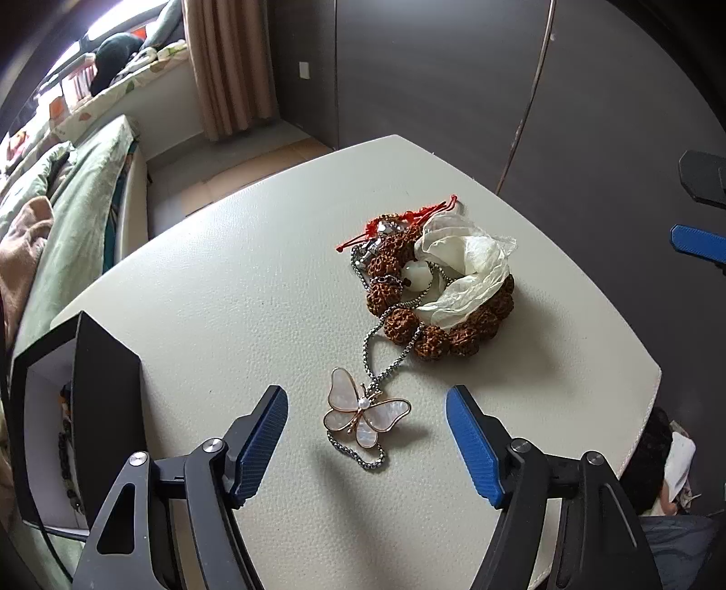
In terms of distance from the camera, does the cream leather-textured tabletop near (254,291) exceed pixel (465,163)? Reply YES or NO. NO
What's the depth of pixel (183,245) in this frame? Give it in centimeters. I'd estimate 18.5 centimeters.
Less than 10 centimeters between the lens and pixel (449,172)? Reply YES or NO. NO
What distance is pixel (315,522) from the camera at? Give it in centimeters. Around 10.1 centimeters.
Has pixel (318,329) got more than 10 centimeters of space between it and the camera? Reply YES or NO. YES
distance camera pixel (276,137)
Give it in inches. Around 46.0 inches.
